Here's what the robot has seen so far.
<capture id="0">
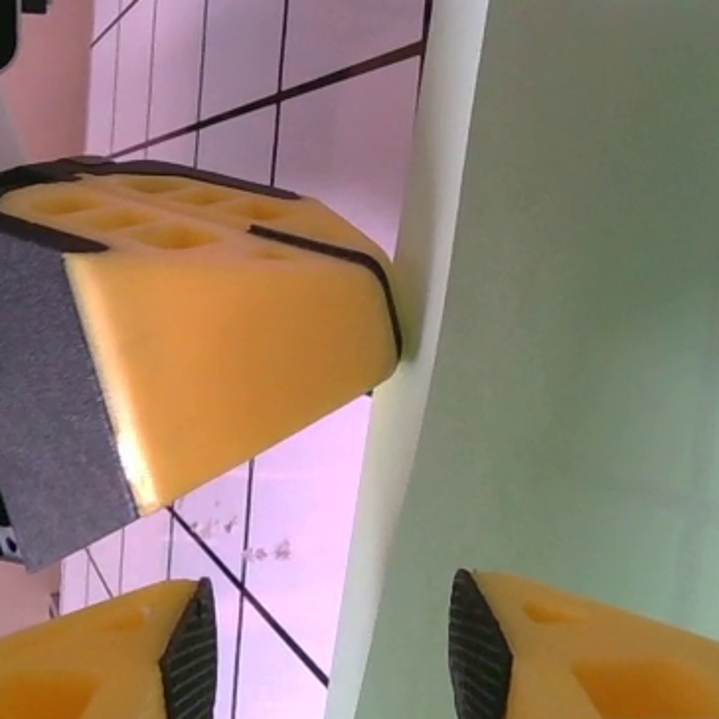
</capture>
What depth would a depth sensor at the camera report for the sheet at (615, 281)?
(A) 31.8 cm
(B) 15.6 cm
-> B
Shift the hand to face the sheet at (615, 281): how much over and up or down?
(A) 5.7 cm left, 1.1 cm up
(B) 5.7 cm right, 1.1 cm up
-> B
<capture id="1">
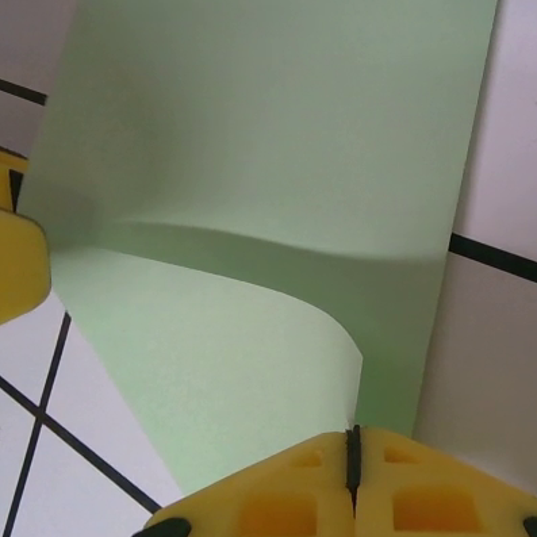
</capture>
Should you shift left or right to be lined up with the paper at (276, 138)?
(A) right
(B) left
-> B
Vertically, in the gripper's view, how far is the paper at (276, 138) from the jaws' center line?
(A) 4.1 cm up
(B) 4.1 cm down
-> A
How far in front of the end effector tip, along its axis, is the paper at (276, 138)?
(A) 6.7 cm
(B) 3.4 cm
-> A
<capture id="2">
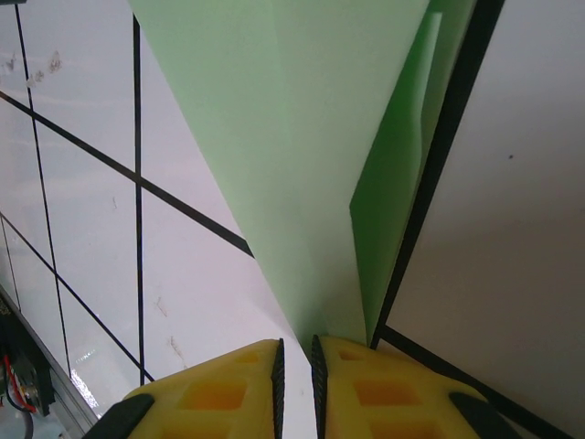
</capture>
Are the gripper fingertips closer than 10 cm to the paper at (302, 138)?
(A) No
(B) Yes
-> B
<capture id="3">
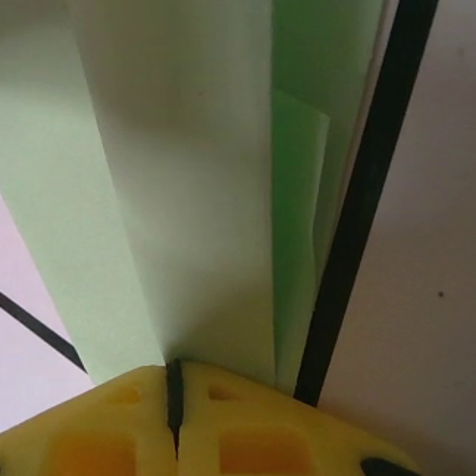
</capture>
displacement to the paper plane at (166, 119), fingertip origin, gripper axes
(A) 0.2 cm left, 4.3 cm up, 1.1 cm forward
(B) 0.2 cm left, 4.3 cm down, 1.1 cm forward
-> A
